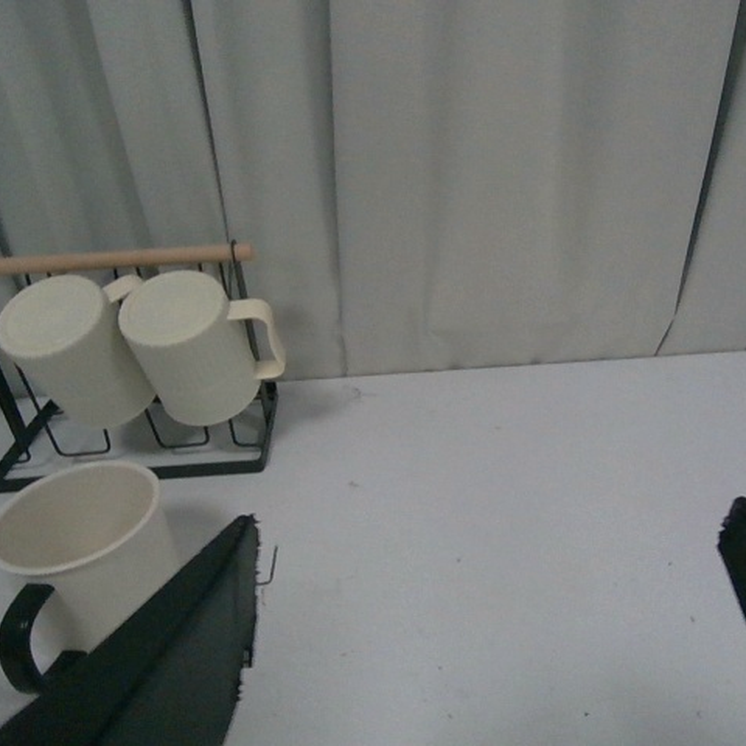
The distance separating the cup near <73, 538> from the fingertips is 15.1 inches.
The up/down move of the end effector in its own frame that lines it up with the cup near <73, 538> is 8.6 inches down.
